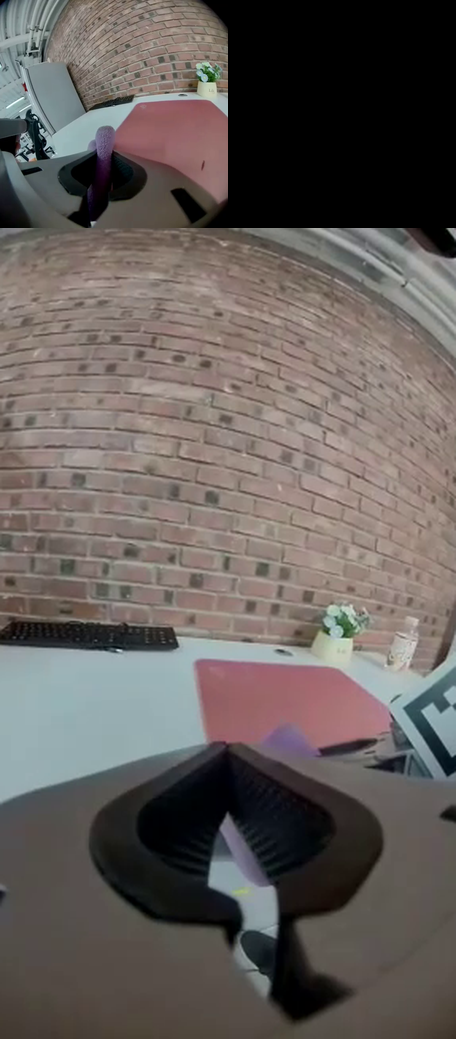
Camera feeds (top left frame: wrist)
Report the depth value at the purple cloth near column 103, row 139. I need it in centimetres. Maybe 9.5 cm.
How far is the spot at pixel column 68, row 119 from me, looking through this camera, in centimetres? 71.4 cm from the camera.
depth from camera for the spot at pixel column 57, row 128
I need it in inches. 23.1 in or so.
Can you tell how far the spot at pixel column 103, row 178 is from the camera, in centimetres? It's about 7.3 cm away.
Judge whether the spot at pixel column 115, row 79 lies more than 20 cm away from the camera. Yes.
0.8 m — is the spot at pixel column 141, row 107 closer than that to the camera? Yes.
